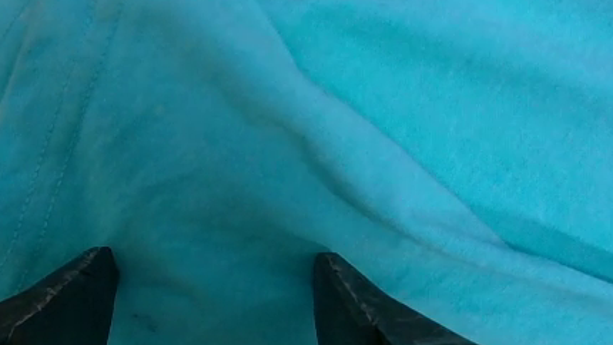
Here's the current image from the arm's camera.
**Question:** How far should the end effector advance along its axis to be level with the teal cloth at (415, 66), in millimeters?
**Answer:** 35 mm.

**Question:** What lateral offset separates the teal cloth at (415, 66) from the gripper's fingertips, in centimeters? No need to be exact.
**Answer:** It comes to 5 cm right.

